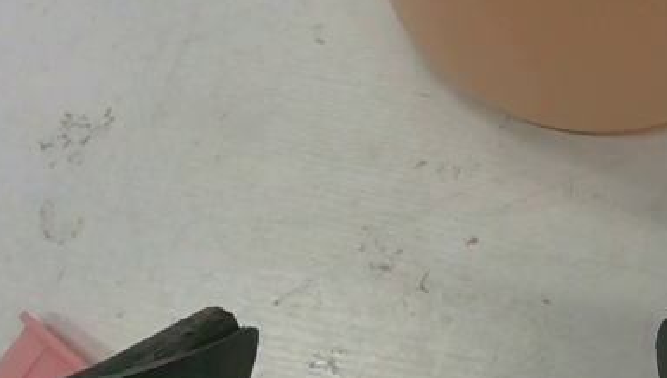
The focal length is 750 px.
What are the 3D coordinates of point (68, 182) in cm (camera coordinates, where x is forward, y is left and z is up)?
(38.5, 12.4, 0.2)

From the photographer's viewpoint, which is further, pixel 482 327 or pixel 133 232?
pixel 133 232

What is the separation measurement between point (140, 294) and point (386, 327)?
11.3 centimetres

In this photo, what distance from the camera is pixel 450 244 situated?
0.334 metres

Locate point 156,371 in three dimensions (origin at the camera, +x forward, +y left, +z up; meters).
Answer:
(0.111, 0.025, -0.026)

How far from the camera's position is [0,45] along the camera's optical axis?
426 millimetres

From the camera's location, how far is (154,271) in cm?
35.8

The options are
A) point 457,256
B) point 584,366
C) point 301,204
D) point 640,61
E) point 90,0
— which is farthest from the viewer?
point 90,0

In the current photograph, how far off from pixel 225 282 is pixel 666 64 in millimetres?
210

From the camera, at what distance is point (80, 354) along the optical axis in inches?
13.73

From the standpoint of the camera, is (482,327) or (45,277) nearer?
(482,327)

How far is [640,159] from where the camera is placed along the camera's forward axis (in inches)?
13.01

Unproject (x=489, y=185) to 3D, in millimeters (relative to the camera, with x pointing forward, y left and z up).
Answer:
(341, -73, 2)

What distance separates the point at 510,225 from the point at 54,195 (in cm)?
21.7

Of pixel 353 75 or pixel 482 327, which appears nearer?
pixel 482 327

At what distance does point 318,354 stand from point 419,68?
0.483 ft

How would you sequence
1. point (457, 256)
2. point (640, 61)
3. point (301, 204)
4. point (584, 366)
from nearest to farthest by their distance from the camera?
point (640, 61) → point (584, 366) → point (457, 256) → point (301, 204)

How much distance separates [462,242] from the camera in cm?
33.3

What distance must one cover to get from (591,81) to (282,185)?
0.497ft

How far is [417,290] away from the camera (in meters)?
0.328

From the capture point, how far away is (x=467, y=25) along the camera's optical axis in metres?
0.287

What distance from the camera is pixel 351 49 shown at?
0.384 m

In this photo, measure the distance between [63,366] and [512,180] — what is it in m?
0.215
